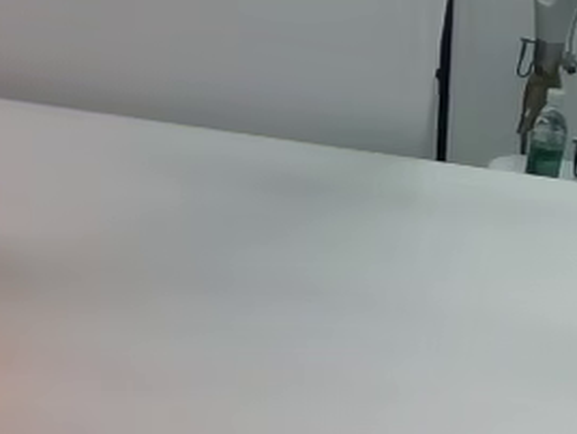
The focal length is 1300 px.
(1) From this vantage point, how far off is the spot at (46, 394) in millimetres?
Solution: about 504 mm
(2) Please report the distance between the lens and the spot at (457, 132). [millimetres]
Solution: about 2737 mm
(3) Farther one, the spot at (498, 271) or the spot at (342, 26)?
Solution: the spot at (342, 26)
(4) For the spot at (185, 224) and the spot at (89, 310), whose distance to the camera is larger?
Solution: the spot at (185, 224)
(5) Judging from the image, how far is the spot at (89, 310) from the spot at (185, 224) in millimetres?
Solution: about 111 mm
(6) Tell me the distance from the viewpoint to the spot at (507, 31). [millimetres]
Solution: about 2656 mm
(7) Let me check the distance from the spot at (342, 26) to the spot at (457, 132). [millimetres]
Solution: about 1954 mm
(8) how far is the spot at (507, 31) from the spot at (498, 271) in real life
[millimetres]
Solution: about 2070 mm
